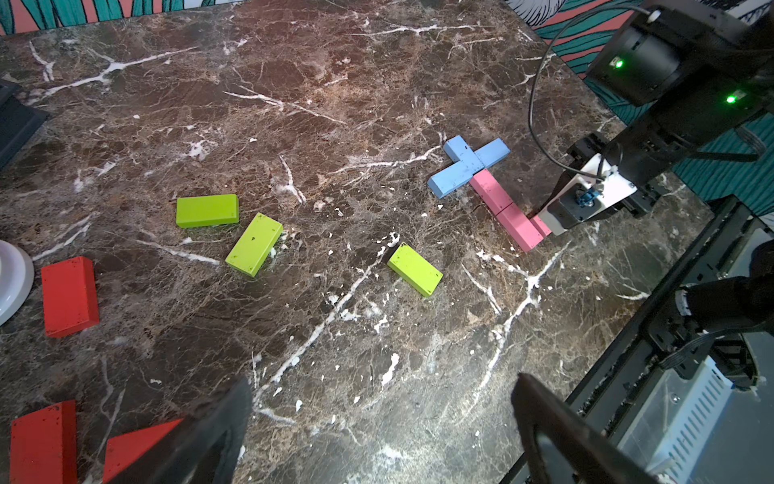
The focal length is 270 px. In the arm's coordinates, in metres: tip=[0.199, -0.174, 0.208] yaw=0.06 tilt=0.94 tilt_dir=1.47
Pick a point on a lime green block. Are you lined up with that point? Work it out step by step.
Lime green block: at (406, 263)
Going straight down, the gripper lands at: (339, 380)
Offset right in the picture ≈ 0.069 m
Offset up in the picture ≈ 0.114 m
Picture right, in the arm's axes = (cos(yaw), sin(yaw)) = (cos(0.06), sin(0.06)) = (0.998, 0.060)
Picture up, in the arm's axes = (-sin(yaw), cos(yaw)) = (-0.060, 0.998)
Move = offset right · picture right + offset up · picture up = 0.069 · (0.998, 0.060) + 0.114 · (-0.060, 0.998) = (0.062, 0.118) m
Target = tip + move = (0.199, -0.174) + (0.062, 0.118) = (0.261, -0.056) m
Length of the move = √(0.062² + 0.118²) = 0.133 m
Lined up (within 0.02 m)? 0.133 ≥ 0.02, so no
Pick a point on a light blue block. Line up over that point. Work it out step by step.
Light blue block: at (493, 152)
Going straight down, the gripper lands at: (339, 380)
Offset right in the picture ≈ 0.215 m
Offset up in the picture ≈ 0.293 m
Picture right, in the arm's axes = (cos(yaw), sin(yaw)) = (cos(0.06), sin(0.06)) = (0.998, 0.060)
Picture up, in the arm's axes = (-sin(yaw), cos(yaw)) = (-0.060, 0.998)
Move = offset right · picture right + offset up · picture up = 0.215 · (0.998, 0.060) + 0.293 · (-0.060, 0.998) = (0.197, 0.305) m
Target = tip + move = (0.199, -0.174) + (0.197, 0.305) = (0.396, 0.131) m
Length of the move = √(0.197² + 0.305²) = 0.363 m
Lined up to begin with (within 0.02 m)? 0.363 ≥ 0.02, so no
